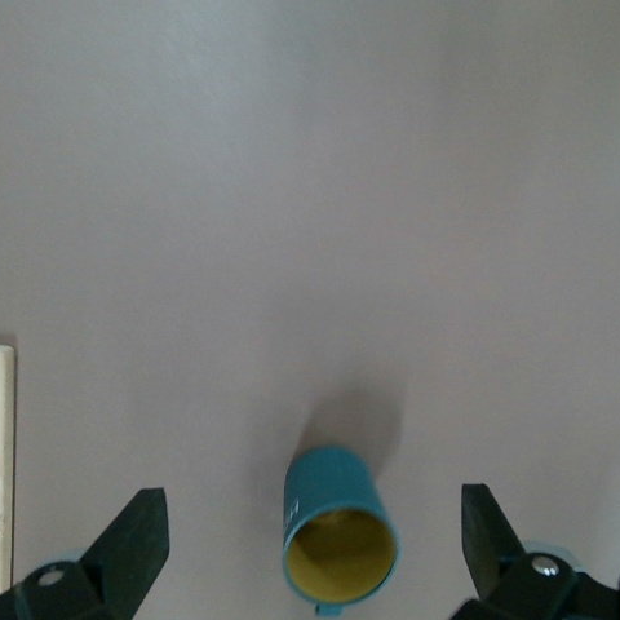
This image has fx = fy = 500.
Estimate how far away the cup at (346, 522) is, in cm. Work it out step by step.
Real size ≈ 8.1 cm
Opposite edges: (283, 550), (383, 506)
Size in pixels = √((383 − 283)² + (550 − 506)²) = 109 px
Distance from the camera = focal length × real size / size in pixels = 500 × 8.1 / 109 = 37.2 cm
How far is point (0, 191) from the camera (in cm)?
35.3
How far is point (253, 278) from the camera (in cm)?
39.1
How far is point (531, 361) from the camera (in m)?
0.44
